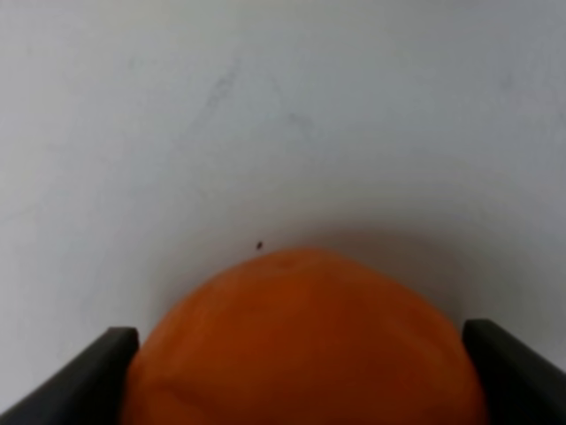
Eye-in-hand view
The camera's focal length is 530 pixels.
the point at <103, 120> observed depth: 13.2 cm
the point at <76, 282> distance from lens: 13.8 cm
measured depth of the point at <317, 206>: 13.3 cm
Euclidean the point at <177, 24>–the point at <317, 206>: 5.5 cm
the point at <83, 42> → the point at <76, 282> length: 6.0 cm
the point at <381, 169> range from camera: 13.1 cm
